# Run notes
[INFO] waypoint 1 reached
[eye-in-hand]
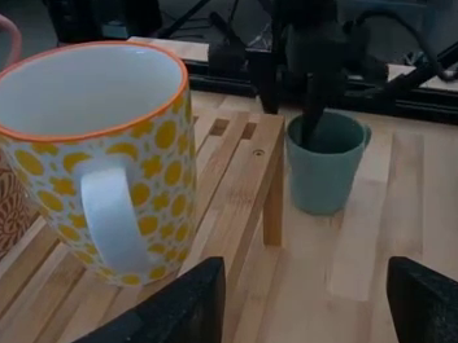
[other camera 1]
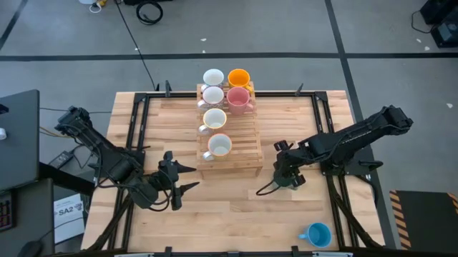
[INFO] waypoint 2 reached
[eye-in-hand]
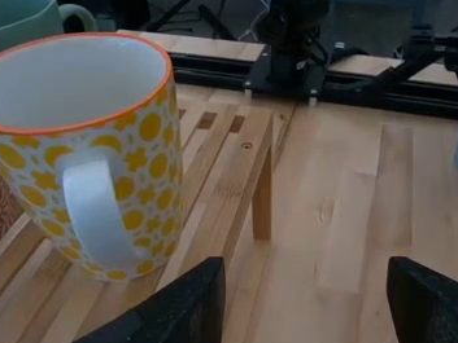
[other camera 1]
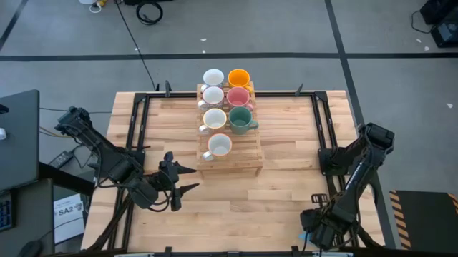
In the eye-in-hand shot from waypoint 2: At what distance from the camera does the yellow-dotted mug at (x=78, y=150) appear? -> Depth: 155 millimeters.
